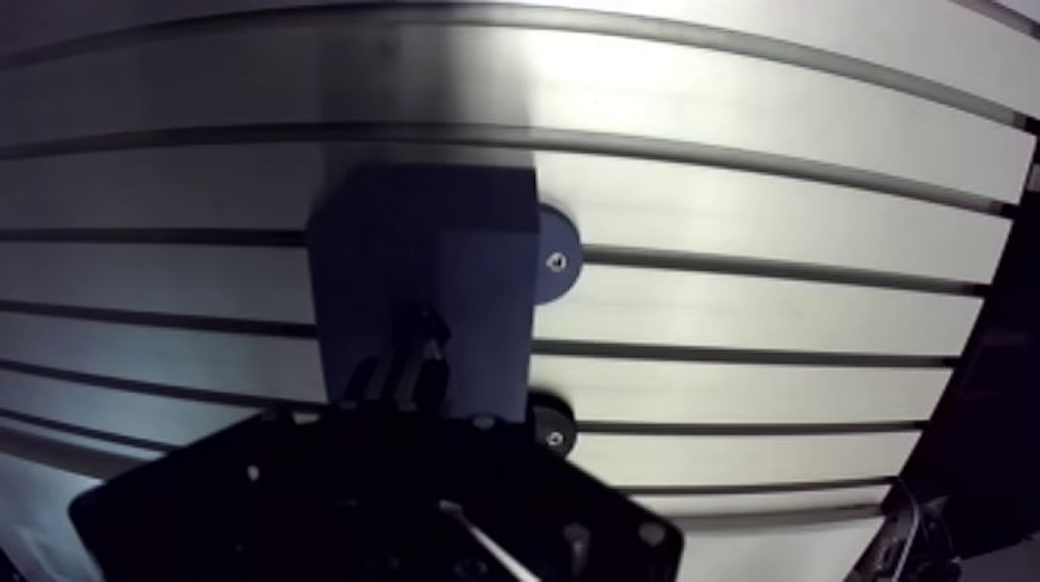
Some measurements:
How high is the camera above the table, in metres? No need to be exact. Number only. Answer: 0.23
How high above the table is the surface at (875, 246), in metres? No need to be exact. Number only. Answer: 0.00
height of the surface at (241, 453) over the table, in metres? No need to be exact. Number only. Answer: 0.15
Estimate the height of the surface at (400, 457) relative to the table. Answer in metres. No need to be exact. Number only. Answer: 0.15
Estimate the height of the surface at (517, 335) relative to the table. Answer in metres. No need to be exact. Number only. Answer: 0.07
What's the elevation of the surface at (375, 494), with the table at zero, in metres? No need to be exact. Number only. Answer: 0.16
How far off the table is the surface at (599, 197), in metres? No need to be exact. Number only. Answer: 0.00
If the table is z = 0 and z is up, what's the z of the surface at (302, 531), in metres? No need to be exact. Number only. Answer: 0.17
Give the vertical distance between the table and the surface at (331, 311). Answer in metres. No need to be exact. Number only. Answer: 0.07
